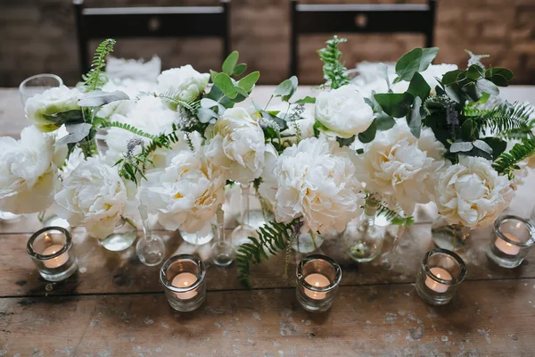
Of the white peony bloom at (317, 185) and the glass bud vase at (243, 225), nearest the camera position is the white peony bloom.
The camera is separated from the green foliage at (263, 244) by 40.7 inches.
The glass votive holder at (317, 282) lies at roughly 42.4 inches from the camera.
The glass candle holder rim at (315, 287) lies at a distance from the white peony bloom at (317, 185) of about 5.9 inches.
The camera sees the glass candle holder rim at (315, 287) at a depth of 40.4 inches.
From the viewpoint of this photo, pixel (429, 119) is 41.4 inches away.
